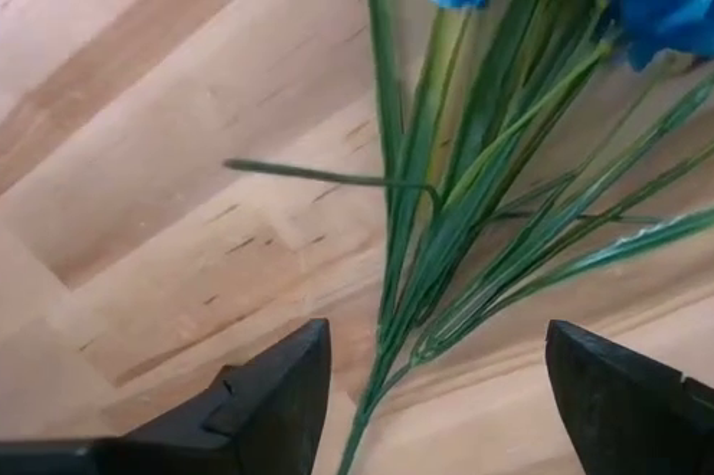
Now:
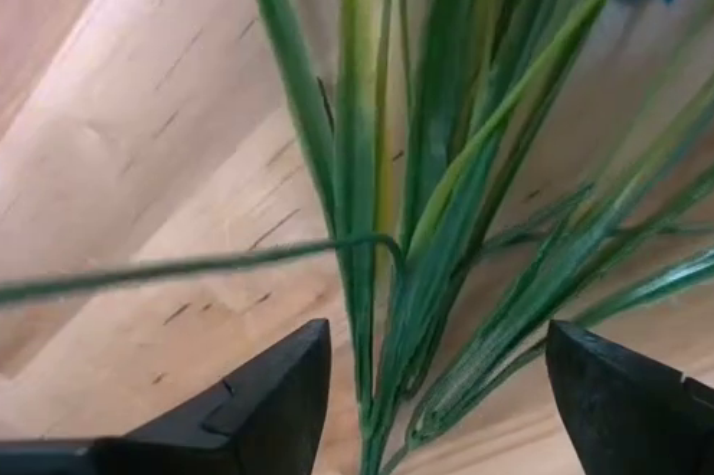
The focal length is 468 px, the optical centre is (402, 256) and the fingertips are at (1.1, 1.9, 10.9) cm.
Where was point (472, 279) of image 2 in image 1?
[484, 239]
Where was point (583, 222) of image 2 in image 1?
[562, 206]
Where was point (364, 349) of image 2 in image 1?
[393, 286]
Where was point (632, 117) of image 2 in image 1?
[603, 140]
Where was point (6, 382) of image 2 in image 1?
[68, 293]
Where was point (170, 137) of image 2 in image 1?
[270, 107]
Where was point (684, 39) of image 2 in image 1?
[642, 95]
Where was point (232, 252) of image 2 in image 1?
[299, 202]
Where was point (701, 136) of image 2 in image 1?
[644, 159]
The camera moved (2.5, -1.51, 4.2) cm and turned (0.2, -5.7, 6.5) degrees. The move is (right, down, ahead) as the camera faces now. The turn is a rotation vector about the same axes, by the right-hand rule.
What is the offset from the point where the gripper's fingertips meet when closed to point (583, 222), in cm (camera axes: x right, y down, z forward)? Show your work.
In image 1: (562, 206)
Lens distortion: small
With the camera's turn undone = (562, 206) rotated by (-0.2, 5.7, -6.5) degrees = (609, 185)
Parallax in y = 185 - 222 = -37 px
Pixels from centre = 185 - 256 = -71 px
Depth = (focal length * move down - pixels from centre * move ahead) / parallax = (468 * (-1.51) - (-71) * 4.2) / (-37) = (-706.68 - (-298.2)) / (-37) = -408.48 / (-37) = 11.0 cm
Right of the camera = (x - centre x) * depth / focal length = (583 - 402) * 11.0 / 468 = 4.3 cm
Down from the camera = (y - centre y) * depth / focal length = (222 - 256) * 11.0 / 468 = -0.8 cm
From the fingertips = (right, down, depth) - fingertips = (4.3, -0.8, 11.0) - (1.1, 1.9, 10.9) = (3.2, -2.7, 0.1) cm
Between the fingers? no
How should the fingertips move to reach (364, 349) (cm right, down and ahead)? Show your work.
In image 1: (393, 286)
Lens distortion: small
With the camera's turn undone = (393, 286) rotated by (-0.2, 5.7, -6.5) degrees = (443, 286)
Parallax in x = 443 - 364 = 79 px
Pixels from centre = 443 - 402 = 41 px
Depth = (focal length * move right - pixels from centre * move ahead) / parallax = (468 * 2.5 - 41 * 4.2) / 79 = (1170 - 172.2) / 79 = 997.8 / 79 = 12.6 cm
Right of the camera = (x - centre x) * depth / focal length = (364 - 402) * 12.6 / 468 = -1.0 cm
Down from the camera = (y - centre y) * depth / focal length = (349 - 256) * 12.6 / 468 = 2.5 cm
From the fingertips = (right, down, depth) - fingertips = (-1.0, 2.5, 12.6) - (1.1, 1.9, 10.9) = (-2.1, 0.6, 1.7) cm
Between the fingers? maybe
